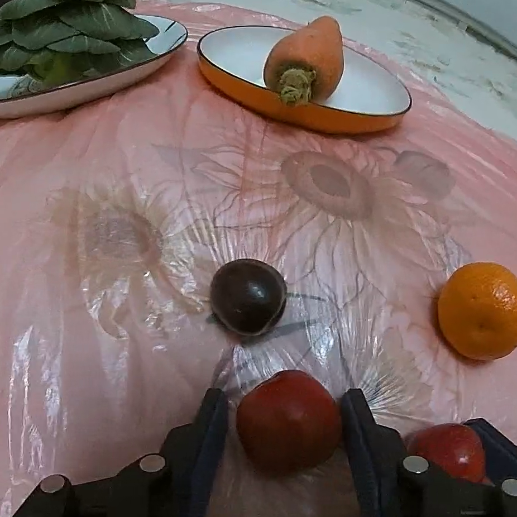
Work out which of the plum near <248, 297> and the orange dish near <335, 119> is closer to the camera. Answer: plum
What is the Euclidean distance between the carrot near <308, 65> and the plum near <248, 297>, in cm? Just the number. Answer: 14.6
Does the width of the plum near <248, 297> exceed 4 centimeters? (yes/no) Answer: no
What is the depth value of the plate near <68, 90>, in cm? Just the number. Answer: 13.5
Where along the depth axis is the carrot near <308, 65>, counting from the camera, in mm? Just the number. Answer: 158
